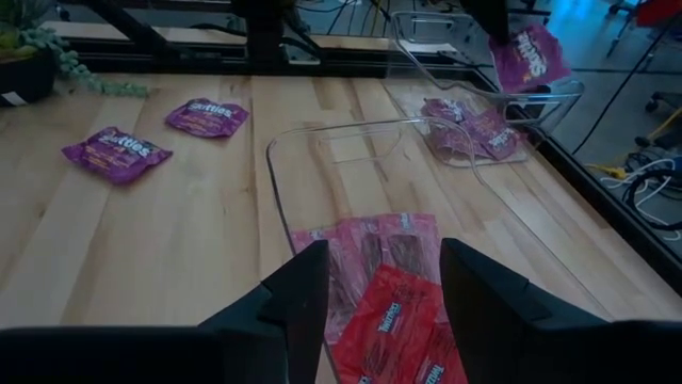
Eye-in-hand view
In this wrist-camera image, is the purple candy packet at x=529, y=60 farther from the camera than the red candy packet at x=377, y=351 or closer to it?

Farther

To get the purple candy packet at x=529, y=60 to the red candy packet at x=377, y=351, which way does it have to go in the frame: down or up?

Down

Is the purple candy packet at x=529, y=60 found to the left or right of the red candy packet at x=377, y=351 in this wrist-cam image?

Right

